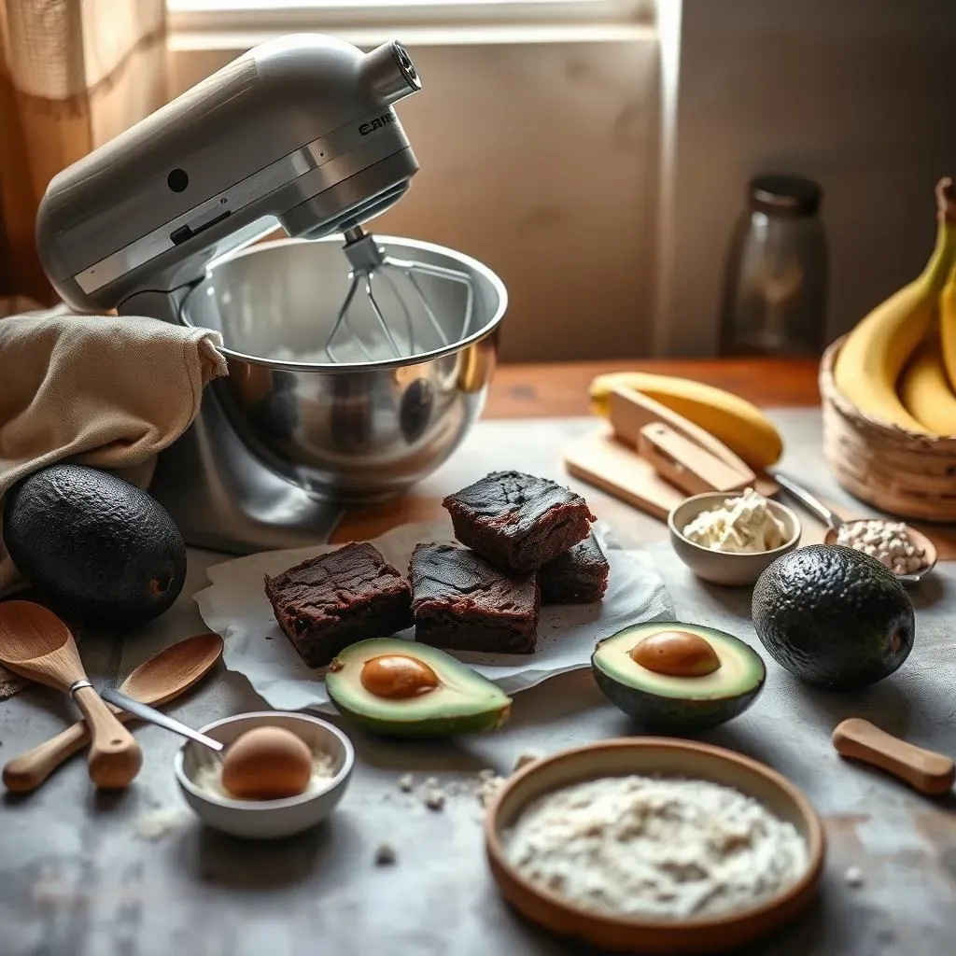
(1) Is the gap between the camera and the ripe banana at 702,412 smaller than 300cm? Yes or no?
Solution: yes
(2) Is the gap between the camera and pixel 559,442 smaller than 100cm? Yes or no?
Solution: no
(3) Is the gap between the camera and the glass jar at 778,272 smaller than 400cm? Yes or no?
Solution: yes
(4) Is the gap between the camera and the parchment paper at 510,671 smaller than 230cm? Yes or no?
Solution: yes
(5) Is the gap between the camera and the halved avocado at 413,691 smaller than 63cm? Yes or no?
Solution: no
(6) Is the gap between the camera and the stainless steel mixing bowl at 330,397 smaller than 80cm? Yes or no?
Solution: no
